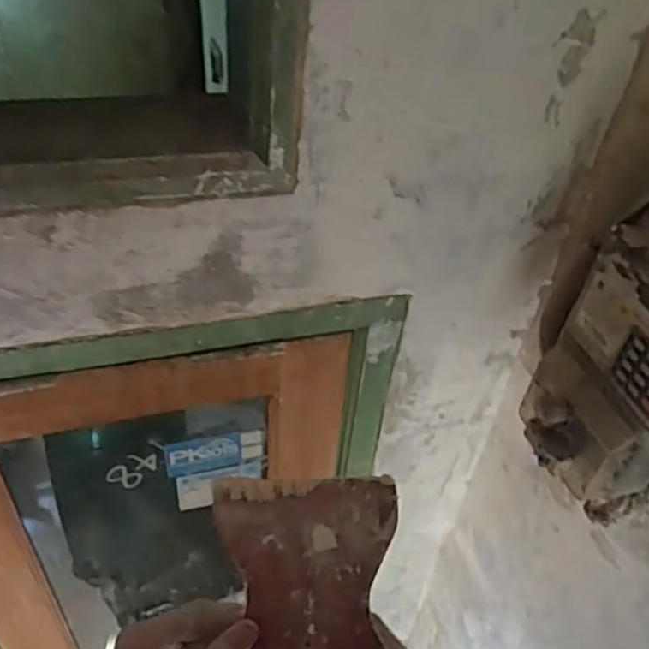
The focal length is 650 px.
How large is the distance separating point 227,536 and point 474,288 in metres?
0.312

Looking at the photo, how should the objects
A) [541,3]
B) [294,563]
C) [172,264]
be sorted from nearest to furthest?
[294,563]
[541,3]
[172,264]

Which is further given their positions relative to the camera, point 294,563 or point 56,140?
point 56,140

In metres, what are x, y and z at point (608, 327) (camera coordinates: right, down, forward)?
(0.203, 0.002, 0.463)

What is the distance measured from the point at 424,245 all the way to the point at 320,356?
5.53 inches

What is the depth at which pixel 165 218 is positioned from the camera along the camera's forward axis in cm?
43.9

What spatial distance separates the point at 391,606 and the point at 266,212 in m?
0.797

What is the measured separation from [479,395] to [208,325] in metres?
0.326

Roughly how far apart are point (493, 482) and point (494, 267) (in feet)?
1.009

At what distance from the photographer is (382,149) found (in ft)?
1.474

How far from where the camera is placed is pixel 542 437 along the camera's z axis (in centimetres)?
51.6

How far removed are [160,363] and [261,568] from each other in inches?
8.64

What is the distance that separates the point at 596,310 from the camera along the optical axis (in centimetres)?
47.2

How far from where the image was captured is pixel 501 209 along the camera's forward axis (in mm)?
518

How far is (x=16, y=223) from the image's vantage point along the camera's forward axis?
41.2cm

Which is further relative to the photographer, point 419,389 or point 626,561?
point 419,389

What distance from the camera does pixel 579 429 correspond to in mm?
487

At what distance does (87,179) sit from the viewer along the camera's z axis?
0.408 m

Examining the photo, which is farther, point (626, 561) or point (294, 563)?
point (626, 561)

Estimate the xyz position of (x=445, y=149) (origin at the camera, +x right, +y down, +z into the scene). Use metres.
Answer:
(0.086, -0.124, 0.463)

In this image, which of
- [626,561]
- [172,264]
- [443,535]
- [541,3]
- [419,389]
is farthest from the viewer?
[443,535]

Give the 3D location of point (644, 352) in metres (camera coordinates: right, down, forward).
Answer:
(0.215, 0.019, 0.434)

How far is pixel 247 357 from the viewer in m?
0.557
